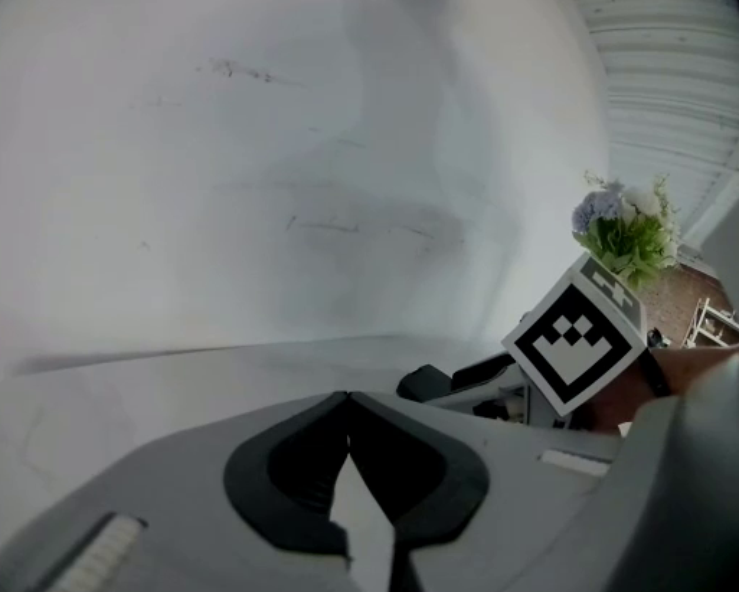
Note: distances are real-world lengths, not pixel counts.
distance from point (538,258) to point (334,317): 65 centimeters.
dist point (316,360) to point (213,228): 20 centimeters.
point (506,140) depth (from camera): 34 centimeters.
foreground pick, point (316,360) vs point (391,314): Point (316,360).
